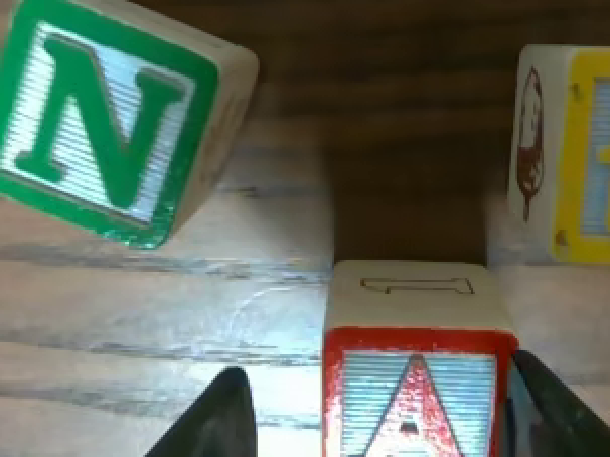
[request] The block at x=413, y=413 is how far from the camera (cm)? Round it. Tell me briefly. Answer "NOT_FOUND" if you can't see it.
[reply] Somewhere near 10 centimeters.
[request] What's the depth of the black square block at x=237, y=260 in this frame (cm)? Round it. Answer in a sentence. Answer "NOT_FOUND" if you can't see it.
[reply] NOT_FOUND
